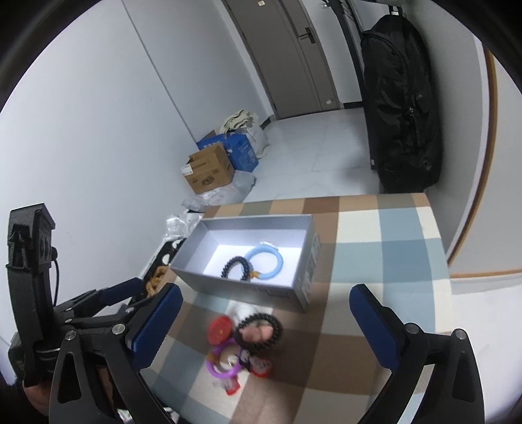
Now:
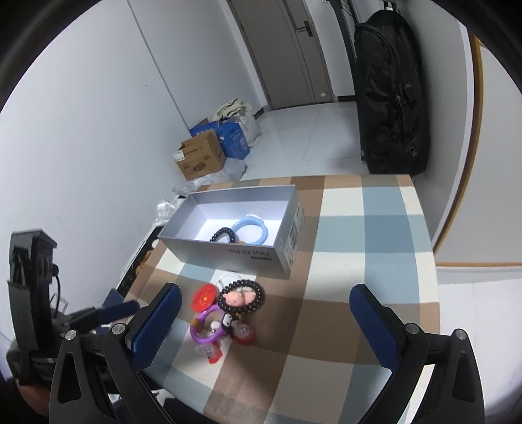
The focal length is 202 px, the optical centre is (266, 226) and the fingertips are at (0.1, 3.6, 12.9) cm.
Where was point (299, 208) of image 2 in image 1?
[316, 238]
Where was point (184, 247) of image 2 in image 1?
[197, 279]
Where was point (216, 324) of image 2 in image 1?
[233, 358]
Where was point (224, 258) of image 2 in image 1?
[239, 292]
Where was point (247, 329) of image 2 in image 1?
[264, 365]
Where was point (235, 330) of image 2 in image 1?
[253, 366]
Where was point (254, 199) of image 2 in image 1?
[268, 227]
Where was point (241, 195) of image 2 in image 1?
[255, 223]
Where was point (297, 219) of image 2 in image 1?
[313, 251]
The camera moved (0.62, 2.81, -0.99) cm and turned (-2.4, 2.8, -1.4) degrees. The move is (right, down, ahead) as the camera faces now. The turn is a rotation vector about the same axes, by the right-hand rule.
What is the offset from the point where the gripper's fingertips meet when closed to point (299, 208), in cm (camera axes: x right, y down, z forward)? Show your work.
Same point in image 1: (316, 238)
Lens distortion: small
Corrected for the turn = (316, 238) rotated by (2.4, -2.8, 1.4) degrees = (305, 231)
Shift in y = 231 − 208 = 23 px
Pixels from centre = 231 − 226 = 5 px
Depth = (focal length × move down − pixels from centre × move ahead) ÷ shift = (202 × 2.81 − 5 × (-0.99)) ÷ 23 = (567.62 − (-4.95)) ÷ 23 = 572.57 ÷ 23 = 24.9 cm
Right of the camera = (x − centre x) × depth ÷ focal length = (299 − 266) × 24.9 ÷ 202 = 4.1 cm
Down from the camera = (y − centre y) × depth ÷ focal length = (208 − 226) × 24.9 ÷ 202 = -2.2 cm
Offset = (right, down, depth) − fingertips = (4.1, -2.2, 24.9) − (0.1, 3.6, 12.9) = (4.0, -5.8, 12.0) cm
Between the fingers? no
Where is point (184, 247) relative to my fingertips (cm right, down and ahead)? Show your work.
Same point in image 1: (197, 279)
Lens distortion: too large to triangulate
Estimated depth ≈ 24.9 cm
Right of the camera ≈ -10.7 cm
Down from the camera ≈ 2.7 cm
Offset = (right, down, depth) − fingertips = (-10.7, 2.7, 24.9) − (0.1, 3.6, 12.9) = (-10.8, -0.9, 12.0) cm
Between the fingers? no
